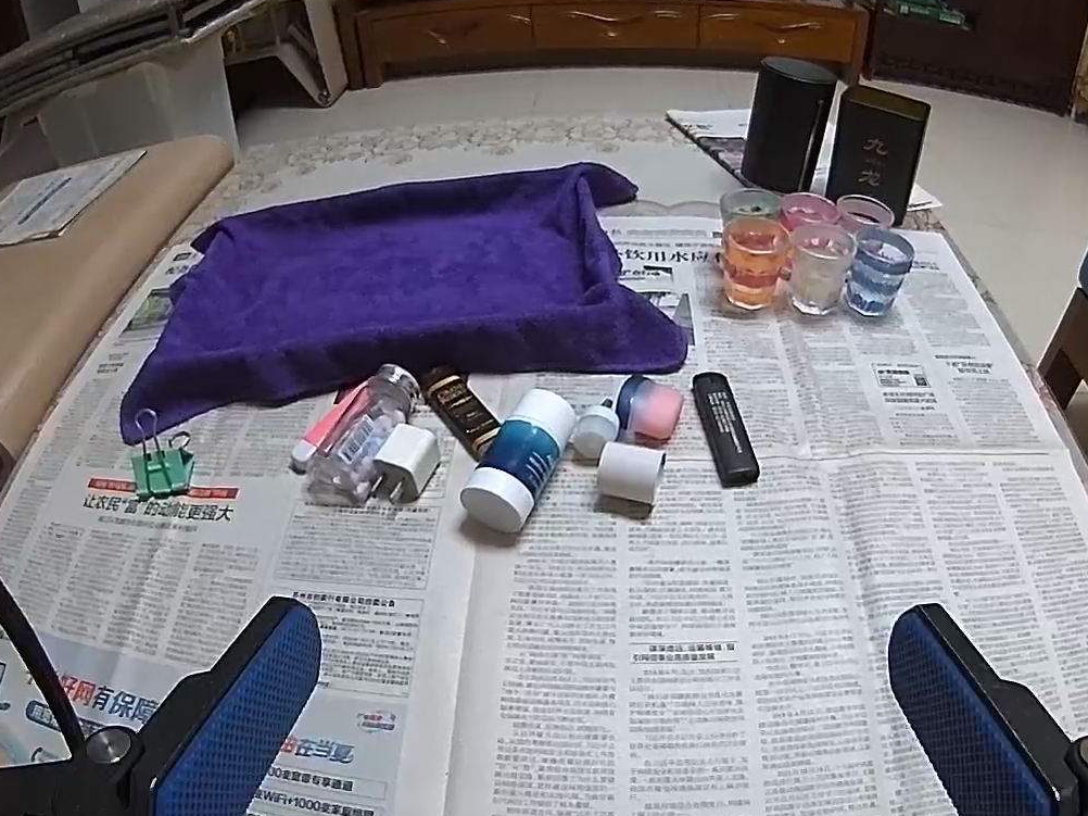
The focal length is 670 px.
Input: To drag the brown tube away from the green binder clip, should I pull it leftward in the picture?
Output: no
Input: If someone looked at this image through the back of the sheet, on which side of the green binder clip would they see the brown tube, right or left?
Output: left
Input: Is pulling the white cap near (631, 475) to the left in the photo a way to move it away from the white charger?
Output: no
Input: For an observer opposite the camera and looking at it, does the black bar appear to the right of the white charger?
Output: no
